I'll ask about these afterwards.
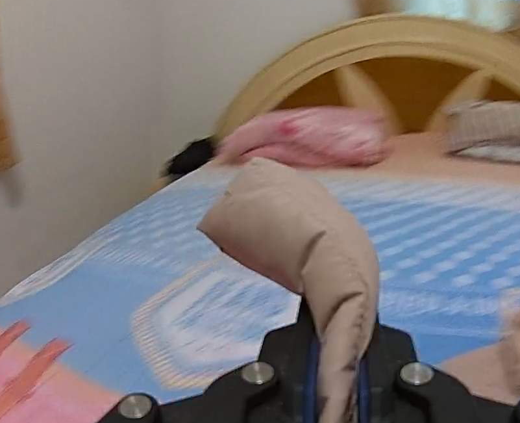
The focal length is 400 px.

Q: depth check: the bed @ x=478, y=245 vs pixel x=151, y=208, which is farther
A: pixel x=151, y=208
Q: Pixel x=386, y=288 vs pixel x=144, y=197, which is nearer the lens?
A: pixel x=386, y=288
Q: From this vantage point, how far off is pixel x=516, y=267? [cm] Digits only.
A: 63.1
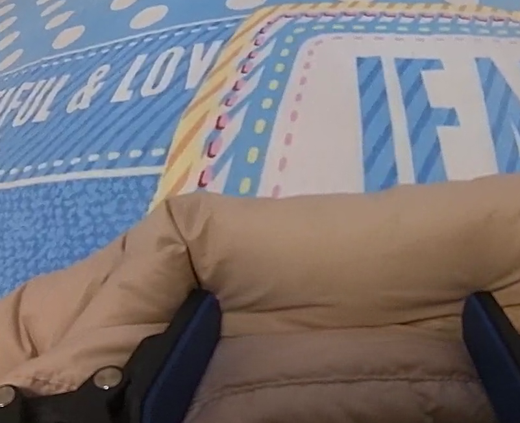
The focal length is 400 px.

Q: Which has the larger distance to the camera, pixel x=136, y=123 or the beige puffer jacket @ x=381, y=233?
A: pixel x=136, y=123
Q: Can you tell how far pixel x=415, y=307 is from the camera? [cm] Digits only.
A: 10.3
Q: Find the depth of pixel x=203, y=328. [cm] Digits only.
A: 10.3
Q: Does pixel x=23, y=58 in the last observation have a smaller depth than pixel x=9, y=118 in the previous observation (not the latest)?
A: yes
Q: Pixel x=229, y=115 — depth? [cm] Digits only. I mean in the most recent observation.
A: 18.0
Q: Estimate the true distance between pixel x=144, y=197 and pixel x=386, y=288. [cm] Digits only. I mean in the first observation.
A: 180.4
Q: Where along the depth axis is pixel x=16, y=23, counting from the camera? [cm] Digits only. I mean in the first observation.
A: 124.2
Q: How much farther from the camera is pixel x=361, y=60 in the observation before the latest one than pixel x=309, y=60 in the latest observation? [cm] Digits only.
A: 137.7
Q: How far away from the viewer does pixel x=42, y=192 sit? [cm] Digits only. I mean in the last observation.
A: 17.1
